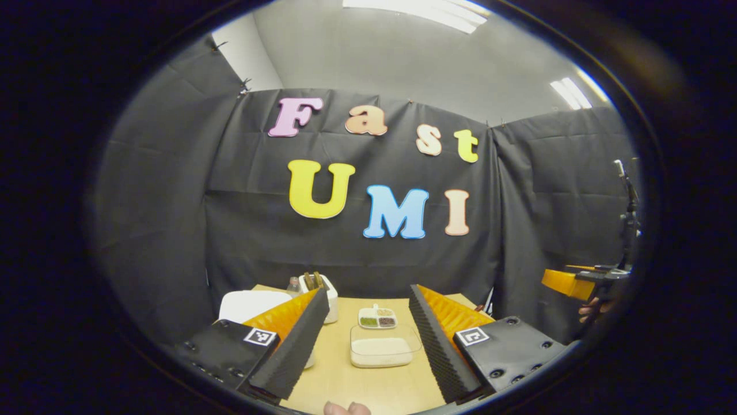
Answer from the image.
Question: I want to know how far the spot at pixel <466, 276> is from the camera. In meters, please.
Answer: 1.062

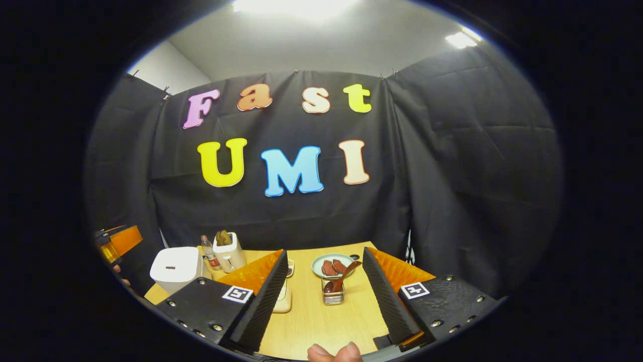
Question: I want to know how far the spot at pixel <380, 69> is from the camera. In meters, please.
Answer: 1.071

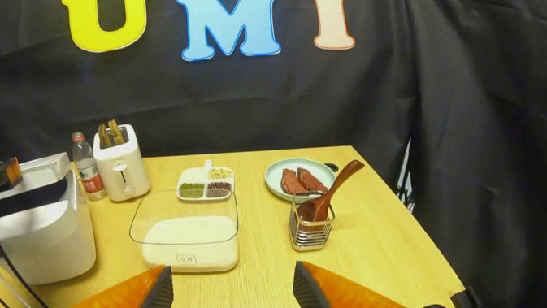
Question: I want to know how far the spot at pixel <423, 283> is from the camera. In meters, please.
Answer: 0.395

